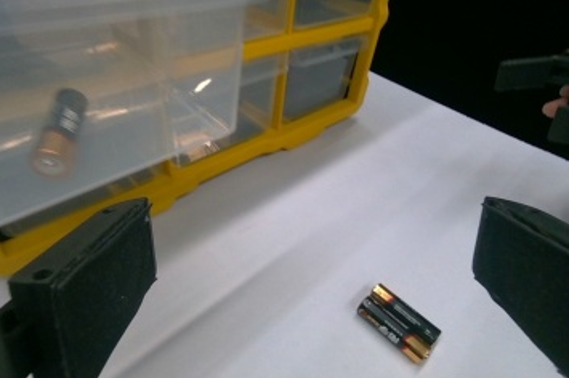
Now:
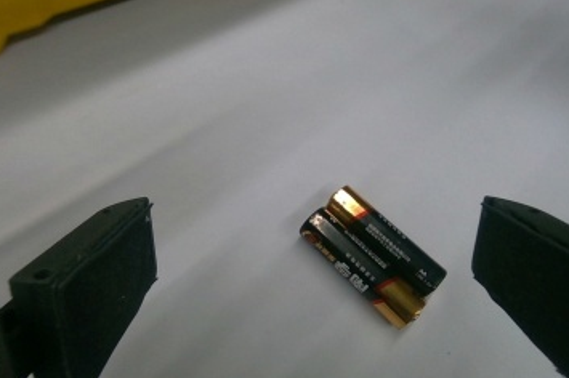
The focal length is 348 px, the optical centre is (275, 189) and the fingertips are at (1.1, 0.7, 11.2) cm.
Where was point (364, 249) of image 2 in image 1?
[394, 318]
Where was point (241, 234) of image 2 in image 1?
[321, 312]
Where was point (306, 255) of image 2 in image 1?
[361, 322]
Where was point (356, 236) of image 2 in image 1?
[389, 311]
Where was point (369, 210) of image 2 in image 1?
[394, 297]
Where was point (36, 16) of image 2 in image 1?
[193, 185]
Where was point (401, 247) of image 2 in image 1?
[414, 317]
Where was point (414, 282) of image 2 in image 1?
[423, 337]
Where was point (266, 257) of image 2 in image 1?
[339, 324]
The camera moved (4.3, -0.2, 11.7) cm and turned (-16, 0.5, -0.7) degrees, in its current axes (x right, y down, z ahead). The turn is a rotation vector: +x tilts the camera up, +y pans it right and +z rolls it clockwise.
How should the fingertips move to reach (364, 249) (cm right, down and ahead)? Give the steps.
In image 1: (394, 318)
Lens distortion: small
With the camera's turn undone = (394, 318) rotated by (16, -0.5, 0.7) degrees = (383, 217)
Shift in y = 217 - 249 = -32 px
Pixels from centre = 217 - 189 = 28 px
Depth = (focal length * move down - pixels from centre * move ahead) / shift = (348 * (-0.2) - 28 * 11.7) / (-32) = (-69.6 - 327.6) / (-32) = -397.2 / (-32) = 12.4 cm
Right of the camera = (x - centre x) * depth / focal length = (364 - 275) * 12.4 / 348 = 3.2 cm
Down from the camera = (y - centre y) * depth / focal length = (249 - 189) * 12.4 / 348 = 2.1 cm
Offset = (right, down, depth) - fingertips = (3.2, 2.1, 12.4) - (1.1, 0.7, 11.2) = (2.1, 1.4, 1.2) cm
Is that point where the fingertips would close? maybe
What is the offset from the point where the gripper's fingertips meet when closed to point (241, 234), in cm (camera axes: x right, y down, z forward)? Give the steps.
In image 1: (321, 312)
Lens distortion: small
With the camera's turn undone = (321, 312) rotated by (16, -0.5, 0.7) degrees = (315, 210)
Shift in x = 315 - 241 = 74 px
Pixels from centre = 315 - 275 = 40 px
Depth = (focal length * move right - pixels from centre * move ahead) / shift = (348 * 4.3 - 40 * 11.7) / 74 = (1496.4 - 468) / 74 = 1028.4 / 74 = 13.9 cm
Right of the camera = (x - centre x) * depth / focal length = (241 - 275) * 13.9 / 348 = -1.4 cm
Down from the camera = (y - centre y) * depth / focal length = (234 - 189) * 13.9 / 348 = 1.8 cm
Offset = (right, down, depth) - fingertips = (-1.4, 1.8, 13.9) - (1.1, 0.7, 11.2) = (-2.5, 1.1, 2.7) cm
Is that point where the fingertips would close? no
